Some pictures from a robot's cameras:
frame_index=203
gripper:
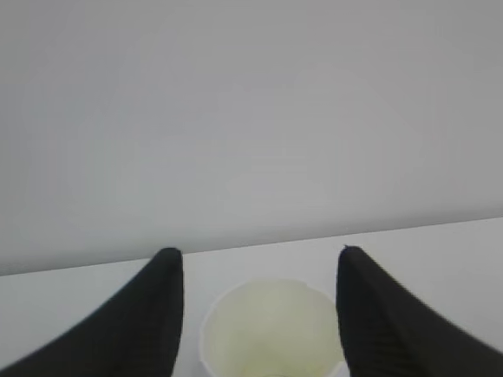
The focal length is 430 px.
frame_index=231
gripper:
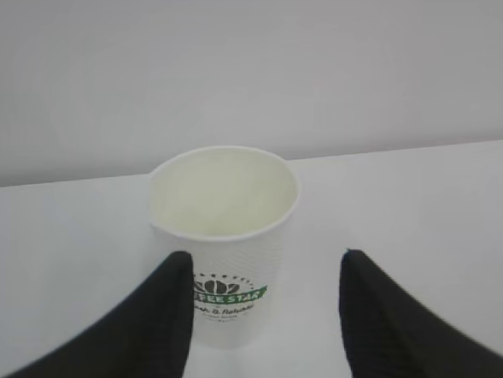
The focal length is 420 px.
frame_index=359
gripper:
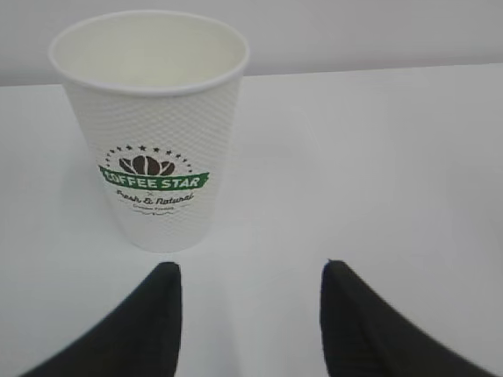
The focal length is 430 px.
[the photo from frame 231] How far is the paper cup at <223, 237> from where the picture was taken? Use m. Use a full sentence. Relative to the camera, the paper cup at <223, 237> sits at a depth of 0.205 m.
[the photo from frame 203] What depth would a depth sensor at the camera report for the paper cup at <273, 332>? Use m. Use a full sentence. The estimated depth of the paper cup at <273, 332> from the camera is 0.317 m.
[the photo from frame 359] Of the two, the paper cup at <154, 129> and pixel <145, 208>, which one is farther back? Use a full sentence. Ranking the paper cup at <154, 129> and pixel <145, 208> by depth, the farther comes out as pixel <145, 208>.
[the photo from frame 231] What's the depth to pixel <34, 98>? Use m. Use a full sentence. By my estimate, pixel <34, 98> is 0.400 m from the camera.
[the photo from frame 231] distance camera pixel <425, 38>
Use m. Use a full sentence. The range from the camera to pixel <425, 38> is 0.417 m.
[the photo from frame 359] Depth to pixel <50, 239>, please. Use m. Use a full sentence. Seen from the camera, pixel <50, 239> lies at a depth of 0.257 m.
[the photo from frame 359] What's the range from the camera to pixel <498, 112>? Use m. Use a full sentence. Pixel <498, 112> has a depth from the camera of 0.401 m.
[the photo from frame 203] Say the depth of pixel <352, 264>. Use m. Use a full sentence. The camera sees pixel <352, 264> at a depth of 0.106 m.
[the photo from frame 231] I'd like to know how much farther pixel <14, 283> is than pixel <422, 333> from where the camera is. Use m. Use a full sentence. Along the optical axis, pixel <14, 283> is offset behind pixel <422, 333> by 0.255 m.
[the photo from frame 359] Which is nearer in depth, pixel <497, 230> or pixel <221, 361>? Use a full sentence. Comparing pixel <497, 230> and pixel <221, 361>, the smaller distance from the camera belongs to pixel <221, 361>.
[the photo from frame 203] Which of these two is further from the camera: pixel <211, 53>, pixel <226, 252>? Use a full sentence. Looking at pixel <211, 53> and pixel <226, 252>, the one further back is pixel <226, 252>.
